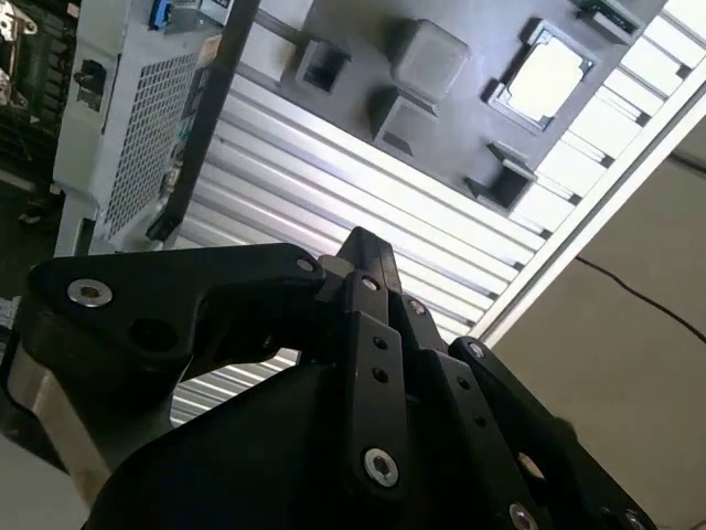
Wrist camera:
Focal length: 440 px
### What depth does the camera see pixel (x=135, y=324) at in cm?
6.9

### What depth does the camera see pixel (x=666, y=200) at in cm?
128.4

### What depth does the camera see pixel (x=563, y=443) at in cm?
9.0

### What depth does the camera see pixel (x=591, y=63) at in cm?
31.6

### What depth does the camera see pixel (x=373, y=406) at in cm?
7.2

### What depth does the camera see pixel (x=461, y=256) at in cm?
42.2

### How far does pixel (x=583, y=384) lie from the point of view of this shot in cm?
169.3

